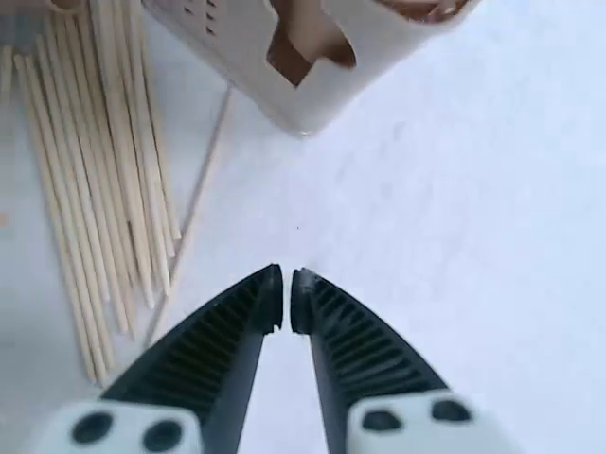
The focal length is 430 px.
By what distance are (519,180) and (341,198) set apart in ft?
0.446

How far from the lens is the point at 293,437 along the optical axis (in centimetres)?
27.0

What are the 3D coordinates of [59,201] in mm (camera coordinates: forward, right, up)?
(245, -135, 11)

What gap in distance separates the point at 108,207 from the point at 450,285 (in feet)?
0.742

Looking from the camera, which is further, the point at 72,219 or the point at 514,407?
the point at 514,407

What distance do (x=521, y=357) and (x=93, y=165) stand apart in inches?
12.28

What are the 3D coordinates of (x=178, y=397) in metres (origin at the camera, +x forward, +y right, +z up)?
(0.084, -0.023, -0.034)

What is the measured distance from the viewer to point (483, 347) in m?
0.301

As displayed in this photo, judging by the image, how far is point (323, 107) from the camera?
227 millimetres

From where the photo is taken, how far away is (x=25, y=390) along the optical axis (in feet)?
0.784

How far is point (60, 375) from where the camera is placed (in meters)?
0.243

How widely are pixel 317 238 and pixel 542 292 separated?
17.3 centimetres

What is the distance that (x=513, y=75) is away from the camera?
0.316 meters

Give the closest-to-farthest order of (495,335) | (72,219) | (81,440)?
(81,440) < (72,219) < (495,335)

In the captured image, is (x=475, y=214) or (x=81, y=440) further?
(x=475, y=214)

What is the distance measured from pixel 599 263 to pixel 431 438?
326 mm

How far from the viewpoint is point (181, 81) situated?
0.264 meters

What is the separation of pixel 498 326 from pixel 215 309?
25.7cm

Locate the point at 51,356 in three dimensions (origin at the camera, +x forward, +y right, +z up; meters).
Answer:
(0.243, -0.138, -0.076)

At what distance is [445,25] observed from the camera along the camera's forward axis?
0.124 metres

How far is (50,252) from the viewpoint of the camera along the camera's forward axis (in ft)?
0.801

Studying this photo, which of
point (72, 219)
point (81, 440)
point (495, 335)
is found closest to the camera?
point (81, 440)
